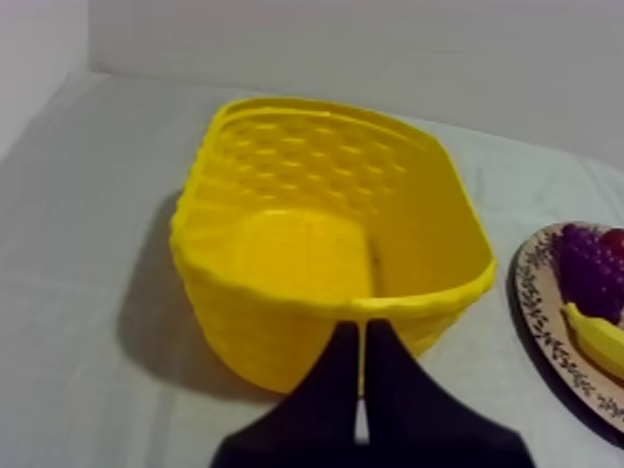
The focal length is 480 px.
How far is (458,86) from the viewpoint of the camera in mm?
663

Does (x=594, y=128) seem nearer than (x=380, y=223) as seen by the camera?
No

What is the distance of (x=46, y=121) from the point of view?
53.8 centimetres

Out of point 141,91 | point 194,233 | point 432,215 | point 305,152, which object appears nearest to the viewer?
point 194,233

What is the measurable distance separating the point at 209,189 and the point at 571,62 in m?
0.581

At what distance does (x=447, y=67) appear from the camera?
0.648 meters

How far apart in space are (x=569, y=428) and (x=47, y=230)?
0.470m

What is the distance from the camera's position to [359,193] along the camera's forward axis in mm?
452

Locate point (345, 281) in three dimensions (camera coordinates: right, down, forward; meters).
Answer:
(0.028, 0.040, 0.405)

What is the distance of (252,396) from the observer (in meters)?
0.305

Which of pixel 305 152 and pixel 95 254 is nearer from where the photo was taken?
pixel 95 254

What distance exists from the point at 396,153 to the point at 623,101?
1.664 feet

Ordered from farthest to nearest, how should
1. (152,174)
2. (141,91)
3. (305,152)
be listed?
(141,91) → (152,174) → (305,152)

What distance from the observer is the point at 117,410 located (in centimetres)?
27.8

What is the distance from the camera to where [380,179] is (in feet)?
1.441

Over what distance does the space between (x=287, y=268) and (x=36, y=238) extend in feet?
0.753

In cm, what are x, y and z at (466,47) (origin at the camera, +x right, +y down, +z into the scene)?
(21.7, -26.7, 62.7)

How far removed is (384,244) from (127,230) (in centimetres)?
23.3

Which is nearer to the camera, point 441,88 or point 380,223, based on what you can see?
point 380,223

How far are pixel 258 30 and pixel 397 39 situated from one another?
195 mm

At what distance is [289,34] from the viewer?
63.2 centimetres

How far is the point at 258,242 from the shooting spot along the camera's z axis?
42.2 cm

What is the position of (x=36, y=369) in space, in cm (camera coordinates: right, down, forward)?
(-19.3, 9.2, 28.6)
